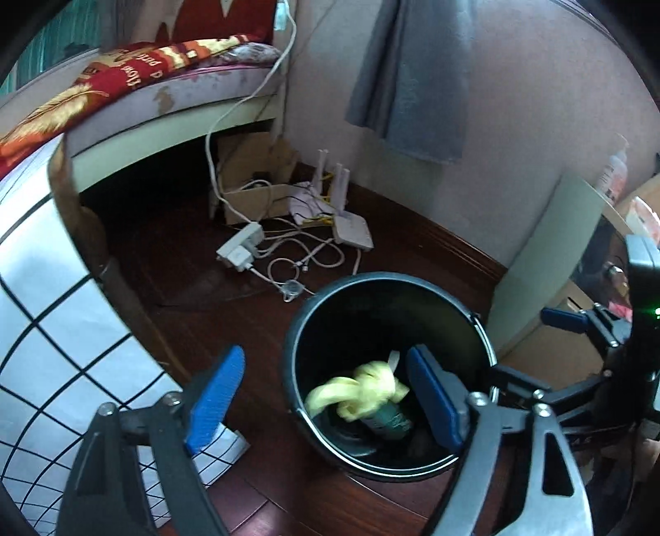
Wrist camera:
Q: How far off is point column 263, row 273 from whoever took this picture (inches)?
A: Maybe 24.1 inches.
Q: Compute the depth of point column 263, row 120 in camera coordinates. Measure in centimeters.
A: That's 79.4 centimeters.
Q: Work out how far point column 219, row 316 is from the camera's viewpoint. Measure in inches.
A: 20.8 inches or so.
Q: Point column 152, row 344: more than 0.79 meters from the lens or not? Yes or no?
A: no
